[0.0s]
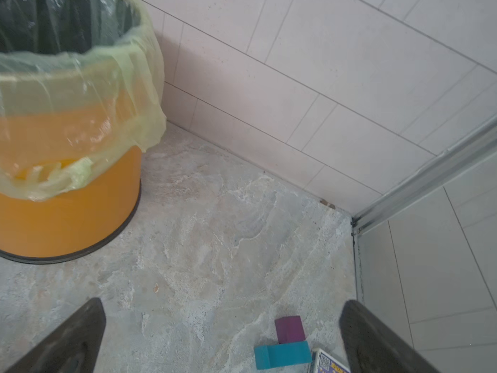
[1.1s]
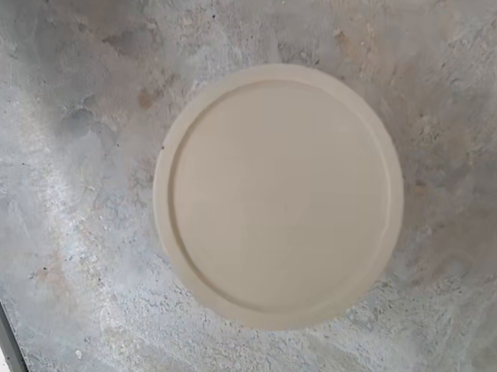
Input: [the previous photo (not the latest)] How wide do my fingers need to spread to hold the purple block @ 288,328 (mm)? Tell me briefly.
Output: From the image, the width of the purple block @ 288,328 is estimated at 40 mm.
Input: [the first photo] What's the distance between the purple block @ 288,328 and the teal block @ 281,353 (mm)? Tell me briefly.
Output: The teal block @ 281,353 lies at a distance from the purple block @ 288,328 of about 31 mm.
